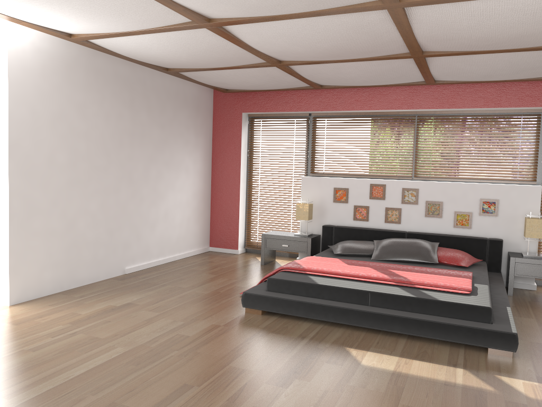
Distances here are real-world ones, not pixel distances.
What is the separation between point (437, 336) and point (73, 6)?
3.48 m

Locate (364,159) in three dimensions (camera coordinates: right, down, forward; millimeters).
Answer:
(1278, -594, 6385)

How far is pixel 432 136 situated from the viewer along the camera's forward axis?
602 cm

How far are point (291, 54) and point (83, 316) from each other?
2942 mm

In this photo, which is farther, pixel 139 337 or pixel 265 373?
pixel 139 337

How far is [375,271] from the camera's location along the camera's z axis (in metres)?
4.41

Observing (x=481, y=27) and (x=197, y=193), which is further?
(x=197, y=193)

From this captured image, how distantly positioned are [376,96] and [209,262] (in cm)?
312

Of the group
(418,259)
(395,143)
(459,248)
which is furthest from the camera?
(395,143)

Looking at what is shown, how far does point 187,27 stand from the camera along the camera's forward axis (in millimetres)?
3673

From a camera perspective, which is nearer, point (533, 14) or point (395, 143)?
point (533, 14)

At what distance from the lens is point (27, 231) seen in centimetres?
427

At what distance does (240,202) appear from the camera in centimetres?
703

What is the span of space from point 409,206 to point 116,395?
14.3ft

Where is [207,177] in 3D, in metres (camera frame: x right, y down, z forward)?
(-0.96, -0.39, 7.07)

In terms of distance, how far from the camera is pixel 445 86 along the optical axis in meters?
5.78

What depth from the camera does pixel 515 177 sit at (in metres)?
5.68

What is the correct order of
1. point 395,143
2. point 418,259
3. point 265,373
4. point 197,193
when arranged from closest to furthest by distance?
point 265,373
point 418,259
point 395,143
point 197,193

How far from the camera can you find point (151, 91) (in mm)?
5750

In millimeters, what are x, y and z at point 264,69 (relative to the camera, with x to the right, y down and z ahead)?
(-67, -1467, 5154)

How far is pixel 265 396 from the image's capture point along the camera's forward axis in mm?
2656

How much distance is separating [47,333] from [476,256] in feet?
14.8

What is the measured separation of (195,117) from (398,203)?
3.05m
